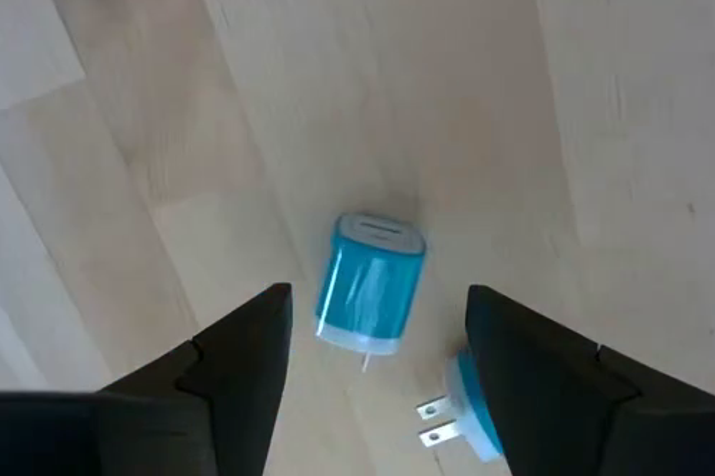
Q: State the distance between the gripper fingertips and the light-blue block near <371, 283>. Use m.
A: 0.031 metres
